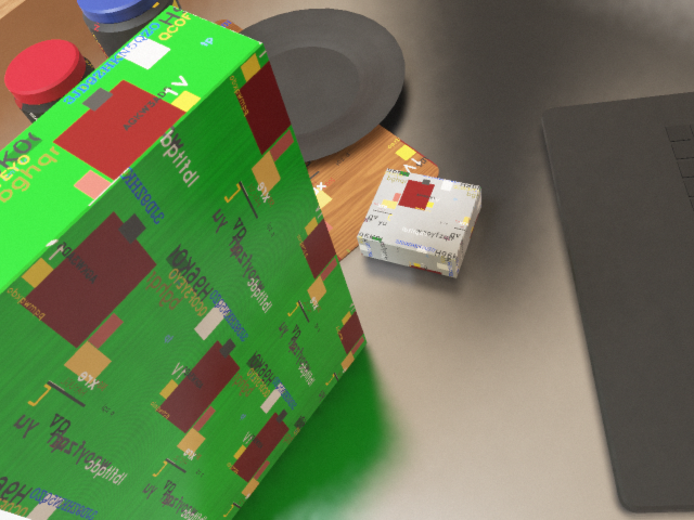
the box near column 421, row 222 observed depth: 20.1 inches
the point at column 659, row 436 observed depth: 16.3 inches
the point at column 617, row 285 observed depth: 18.6 inches
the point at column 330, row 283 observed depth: 15.7 inches
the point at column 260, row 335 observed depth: 14.2 inches
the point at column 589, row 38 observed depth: 24.7 inches
